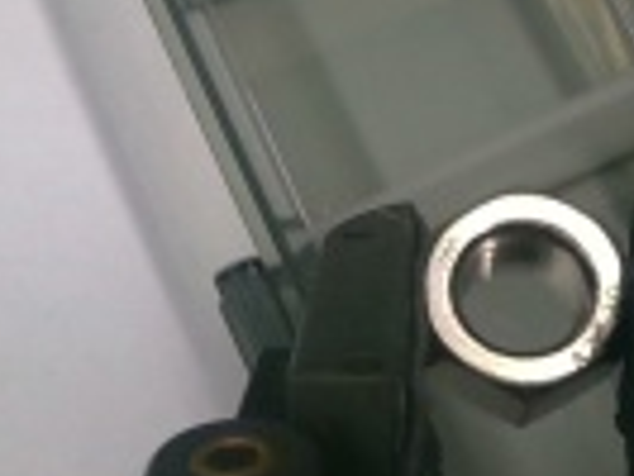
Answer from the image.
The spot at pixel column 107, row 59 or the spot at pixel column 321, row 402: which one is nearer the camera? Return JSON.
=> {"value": "spot at pixel column 321, row 402"}
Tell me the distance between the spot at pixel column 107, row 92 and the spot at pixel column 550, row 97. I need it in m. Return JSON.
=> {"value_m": 0.067}
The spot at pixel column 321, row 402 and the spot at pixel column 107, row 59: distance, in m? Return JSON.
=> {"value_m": 0.101}
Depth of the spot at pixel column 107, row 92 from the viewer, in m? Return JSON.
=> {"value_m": 0.161}
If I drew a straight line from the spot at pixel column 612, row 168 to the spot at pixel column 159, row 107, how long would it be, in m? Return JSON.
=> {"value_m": 0.069}
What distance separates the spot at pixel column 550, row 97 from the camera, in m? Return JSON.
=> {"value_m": 0.154}
